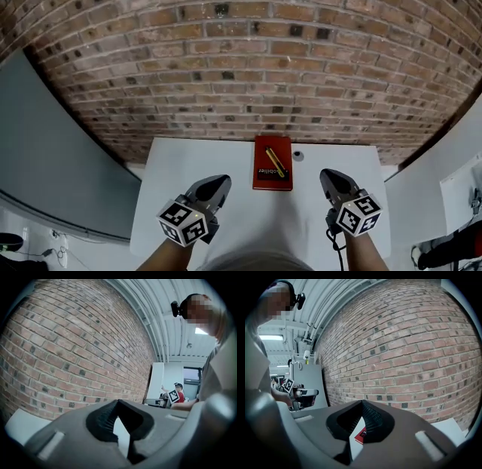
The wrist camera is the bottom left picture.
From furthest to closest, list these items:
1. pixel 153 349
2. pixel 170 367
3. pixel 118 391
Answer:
pixel 170 367 → pixel 153 349 → pixel 118 391

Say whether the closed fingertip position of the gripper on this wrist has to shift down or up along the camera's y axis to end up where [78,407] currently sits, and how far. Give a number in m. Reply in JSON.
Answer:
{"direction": "down", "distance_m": 0.197}

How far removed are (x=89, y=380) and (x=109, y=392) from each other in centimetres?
22.1

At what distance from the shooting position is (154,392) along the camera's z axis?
3.482ft

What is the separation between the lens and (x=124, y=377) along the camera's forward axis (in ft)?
2.087

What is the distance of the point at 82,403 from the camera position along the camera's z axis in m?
0.338

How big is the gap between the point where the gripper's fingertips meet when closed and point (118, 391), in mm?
502

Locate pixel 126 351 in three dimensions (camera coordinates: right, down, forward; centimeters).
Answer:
(8.6, -25.0, 61.3)

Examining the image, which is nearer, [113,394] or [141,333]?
[113,394]

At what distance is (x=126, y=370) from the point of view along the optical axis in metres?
0.642

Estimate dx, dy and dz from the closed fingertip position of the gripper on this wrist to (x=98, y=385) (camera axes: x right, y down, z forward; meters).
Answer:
(-0.166, 0.048, 0.315)

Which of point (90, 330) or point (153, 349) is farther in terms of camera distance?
point (153, 349)

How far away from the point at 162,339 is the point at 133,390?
6.458ft

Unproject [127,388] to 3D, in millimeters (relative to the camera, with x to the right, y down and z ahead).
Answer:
(110, 191, 694)

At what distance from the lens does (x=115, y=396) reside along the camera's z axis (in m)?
0.562

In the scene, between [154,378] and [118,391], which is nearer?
[118,391]

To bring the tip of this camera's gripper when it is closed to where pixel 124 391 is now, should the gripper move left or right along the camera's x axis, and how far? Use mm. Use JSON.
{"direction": "right", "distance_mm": 61}

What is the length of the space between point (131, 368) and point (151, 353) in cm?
106.9

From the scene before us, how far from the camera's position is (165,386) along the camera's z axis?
5.920 ft

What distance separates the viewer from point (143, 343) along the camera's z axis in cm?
95.2

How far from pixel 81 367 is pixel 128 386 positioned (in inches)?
22.69

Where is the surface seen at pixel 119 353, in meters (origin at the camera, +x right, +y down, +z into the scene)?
(0.012, -0.203, 0.550)

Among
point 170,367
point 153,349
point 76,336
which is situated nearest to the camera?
point 76,336

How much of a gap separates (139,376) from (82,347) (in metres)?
0.877

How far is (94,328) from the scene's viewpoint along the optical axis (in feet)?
1.127

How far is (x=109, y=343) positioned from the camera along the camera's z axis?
45.4 cm

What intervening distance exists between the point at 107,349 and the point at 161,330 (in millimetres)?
1875
